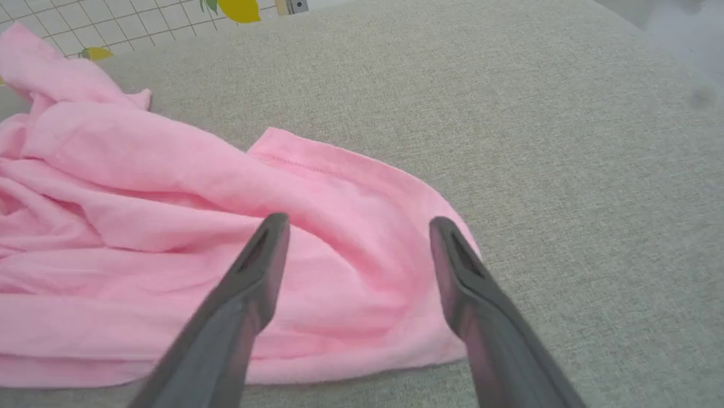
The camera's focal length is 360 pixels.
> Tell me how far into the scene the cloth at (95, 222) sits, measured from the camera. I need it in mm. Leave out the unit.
169
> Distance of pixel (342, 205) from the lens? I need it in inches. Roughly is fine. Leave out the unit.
7
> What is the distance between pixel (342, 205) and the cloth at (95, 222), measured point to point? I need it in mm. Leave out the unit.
120
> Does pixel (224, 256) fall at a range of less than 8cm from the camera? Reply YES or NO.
NO
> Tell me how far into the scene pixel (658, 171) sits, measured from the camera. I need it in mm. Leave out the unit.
194
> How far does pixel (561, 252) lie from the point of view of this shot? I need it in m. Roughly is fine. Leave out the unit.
0.17
